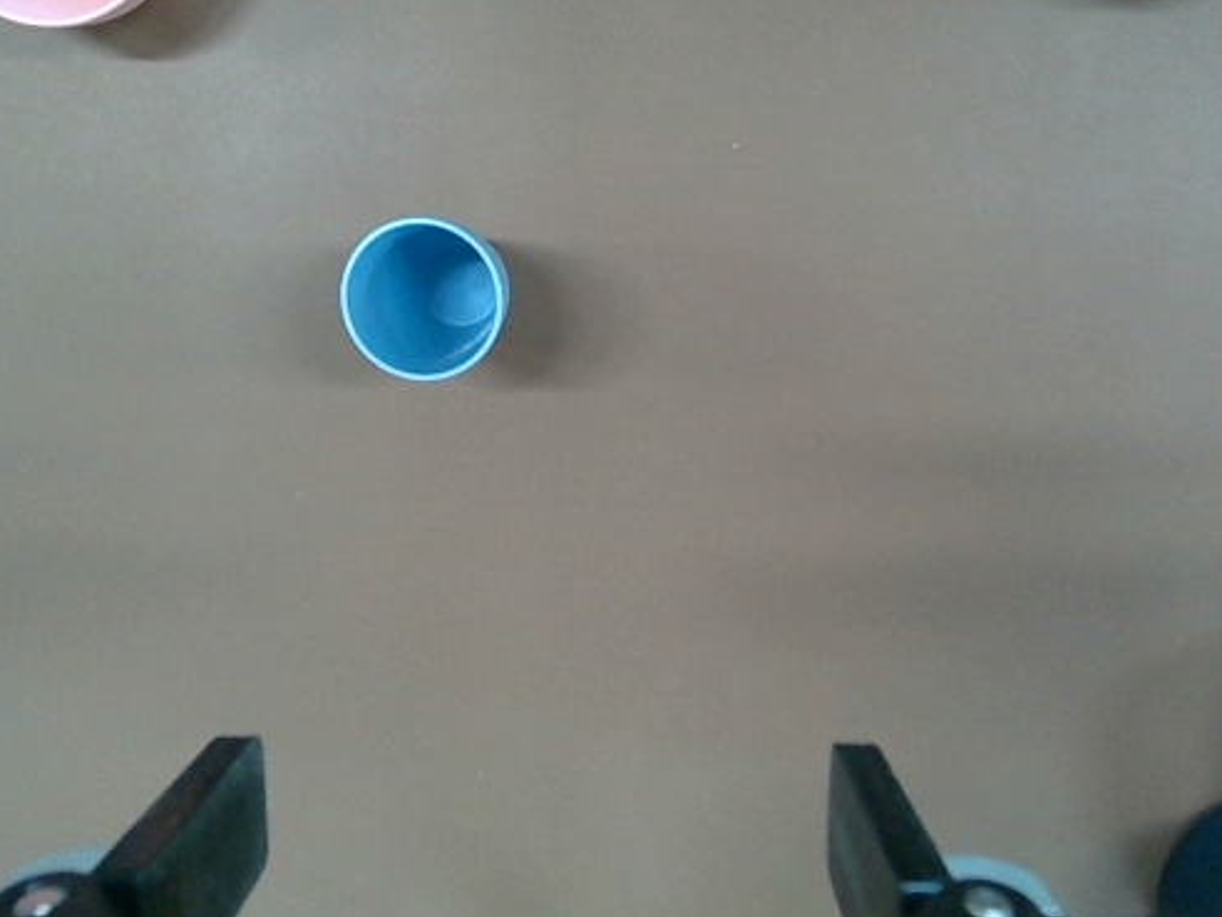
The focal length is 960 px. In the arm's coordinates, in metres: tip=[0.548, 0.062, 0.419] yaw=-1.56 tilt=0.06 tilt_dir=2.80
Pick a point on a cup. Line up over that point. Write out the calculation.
Cup: at (423, 294)
Spot straight below the gripper: (610, 393)
Gap right in the image ≈ -0.109 m
Gap up in the image ≈ 0.060 m
Image right, in the arm's axes = (cos(yaw), sin(yaw)) = (cos(-1.56), sin(-1.56)) = (0.011, -1.000)
Image up, in the arm's axes = (-sin(yaw), cos(yaw)) = (1.000, 0.011)
Move = gap right × image right + gap up × image up = -0.109 × (0.011, -1.000) + 0.060 × (1.000, 0.011) = (0.059, 0.110) m
Goal = tip + move = (0.548, 0.062) + (0.059, 0.110) = (0.607, 0.172) m
Distance to move = √(0.059² + 0.110²) = 0.125 m
Lined up before the move (within 0.02 m)? 0.125 ≥ 0.02, so no
